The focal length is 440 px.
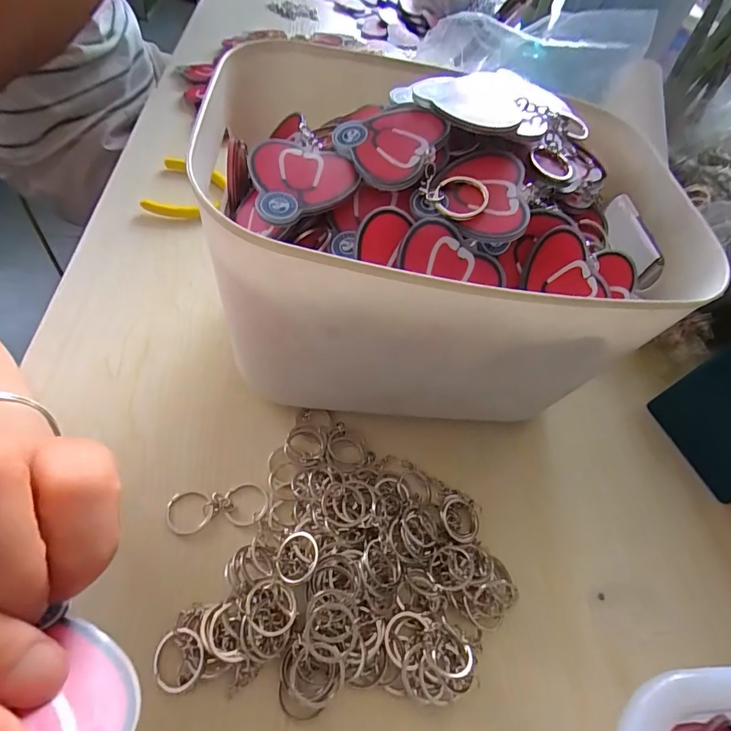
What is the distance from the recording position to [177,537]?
9.45 inches

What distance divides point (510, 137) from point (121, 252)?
0.975 feet

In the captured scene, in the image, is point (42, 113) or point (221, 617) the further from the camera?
point (42, 113)

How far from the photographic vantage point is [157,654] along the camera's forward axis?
0.688 feet

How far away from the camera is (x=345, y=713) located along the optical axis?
211mm

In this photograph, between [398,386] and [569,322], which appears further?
[398,386]

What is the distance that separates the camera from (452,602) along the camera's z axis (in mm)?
239

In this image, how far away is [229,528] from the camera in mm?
247

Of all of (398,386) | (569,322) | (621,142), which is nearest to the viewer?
(569,322)

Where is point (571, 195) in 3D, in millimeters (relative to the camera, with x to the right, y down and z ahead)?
(113, -94, 239)

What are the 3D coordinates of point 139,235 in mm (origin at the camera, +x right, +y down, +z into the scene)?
(-183, -106, 359)

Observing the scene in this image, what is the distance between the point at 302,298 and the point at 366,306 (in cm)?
2.6

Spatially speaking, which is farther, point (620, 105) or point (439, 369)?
point (620, 105)

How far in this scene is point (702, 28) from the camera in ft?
1.296

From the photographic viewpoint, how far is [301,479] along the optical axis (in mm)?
263

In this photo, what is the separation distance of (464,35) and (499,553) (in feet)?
1.198

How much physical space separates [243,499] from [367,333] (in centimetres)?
13.1

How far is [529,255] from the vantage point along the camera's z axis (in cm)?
20.9

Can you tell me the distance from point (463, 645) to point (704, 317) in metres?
0.310

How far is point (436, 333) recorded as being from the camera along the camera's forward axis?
19.1 centimetres

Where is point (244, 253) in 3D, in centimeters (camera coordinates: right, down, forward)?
(-4.5, -4.2, 16.7)

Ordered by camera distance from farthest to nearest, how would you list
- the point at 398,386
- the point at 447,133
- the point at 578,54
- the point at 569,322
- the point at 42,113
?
1. the point at 42,113
2. the point at 578,54
3. the point at 398,386
4. the point at 447,133
5. the point at 569,322

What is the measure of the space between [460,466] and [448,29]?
0.317m
